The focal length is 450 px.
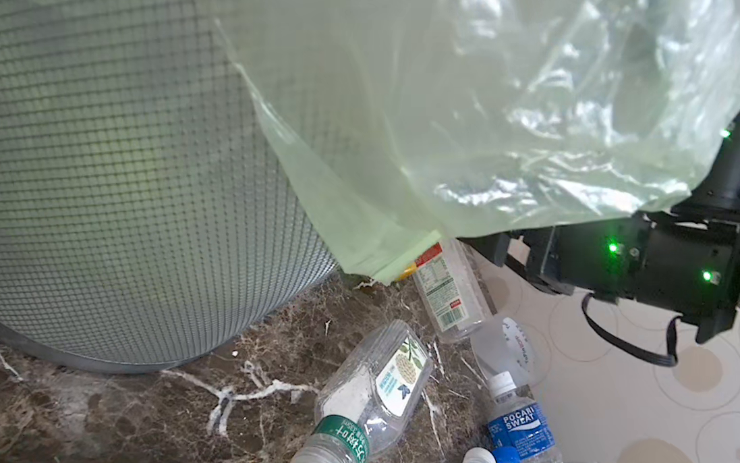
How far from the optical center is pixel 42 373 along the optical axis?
225 mm

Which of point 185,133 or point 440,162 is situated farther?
point 185,133

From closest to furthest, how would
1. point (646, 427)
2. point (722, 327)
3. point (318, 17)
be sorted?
point (318, 17) < point (722, 327) < point (646, 427)

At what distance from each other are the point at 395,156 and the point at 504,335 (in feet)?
1.67

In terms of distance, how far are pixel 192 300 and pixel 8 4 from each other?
10.8 cm

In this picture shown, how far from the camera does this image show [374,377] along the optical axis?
1.052ft

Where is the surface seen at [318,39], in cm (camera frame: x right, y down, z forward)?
(-1.1, -3.7, 10.1)

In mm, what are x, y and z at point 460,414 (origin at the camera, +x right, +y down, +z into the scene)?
(102, 191, 484)

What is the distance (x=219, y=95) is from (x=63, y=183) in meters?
0.07

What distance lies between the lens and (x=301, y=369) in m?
0.35

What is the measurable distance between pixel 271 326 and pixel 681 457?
610 millimetres

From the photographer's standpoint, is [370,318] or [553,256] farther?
[370,318]

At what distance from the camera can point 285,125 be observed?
127 mm

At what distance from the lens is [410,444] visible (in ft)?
1.31

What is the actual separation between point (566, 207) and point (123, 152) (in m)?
0.14

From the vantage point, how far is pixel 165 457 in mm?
244

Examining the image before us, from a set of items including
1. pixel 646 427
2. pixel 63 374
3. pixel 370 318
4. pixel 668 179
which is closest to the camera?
pixel 668 179

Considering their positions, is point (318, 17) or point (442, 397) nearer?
point (318, 17)

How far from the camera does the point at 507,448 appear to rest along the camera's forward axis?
444 millimetres

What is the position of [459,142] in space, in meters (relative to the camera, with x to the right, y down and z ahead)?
(0.021, -0.019, 0.107)

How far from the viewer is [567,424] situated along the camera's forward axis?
0.69 m

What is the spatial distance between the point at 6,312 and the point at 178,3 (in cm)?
17.0

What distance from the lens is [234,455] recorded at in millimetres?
274
